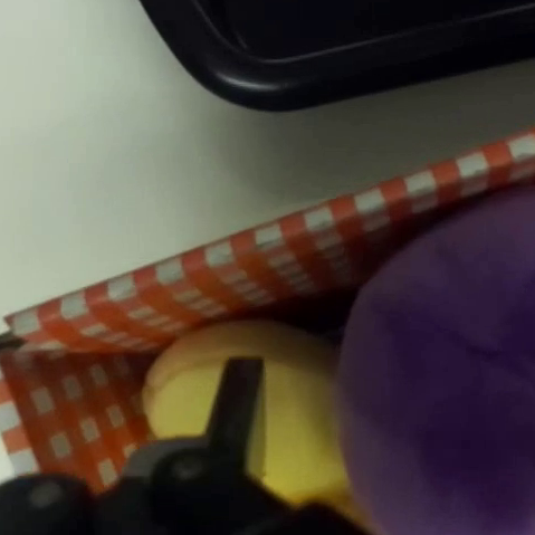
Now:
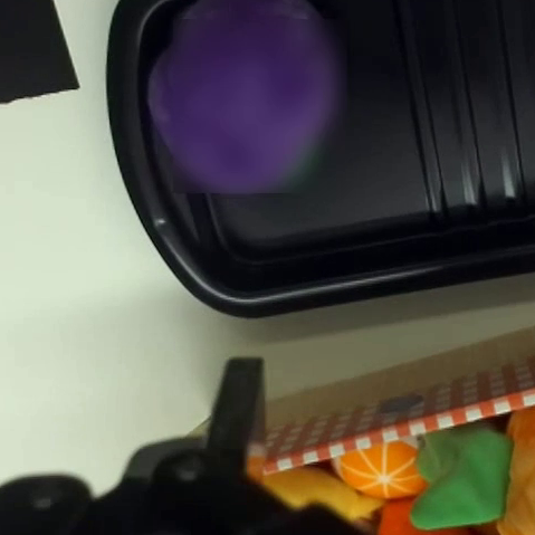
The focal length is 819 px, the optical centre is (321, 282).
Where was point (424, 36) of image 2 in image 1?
out of view
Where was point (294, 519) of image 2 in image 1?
on the gripper
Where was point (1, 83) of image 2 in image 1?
out of view
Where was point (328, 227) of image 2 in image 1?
out of view
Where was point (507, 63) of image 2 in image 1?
out of view
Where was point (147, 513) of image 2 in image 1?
on the gripper
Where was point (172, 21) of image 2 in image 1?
out of view
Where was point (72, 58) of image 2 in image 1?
out of view
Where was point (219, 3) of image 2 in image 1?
out of view
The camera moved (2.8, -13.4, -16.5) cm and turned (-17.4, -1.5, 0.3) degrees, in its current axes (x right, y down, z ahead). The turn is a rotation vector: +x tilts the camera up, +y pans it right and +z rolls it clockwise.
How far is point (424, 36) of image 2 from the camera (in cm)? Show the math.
In image 1: out of view, so can't triangulate
Depth ≈ 34.4 cm
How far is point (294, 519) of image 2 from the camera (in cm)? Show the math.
In image 1: it moves with the camera, so can't triangulate
Depth ≈ 9.7 cm
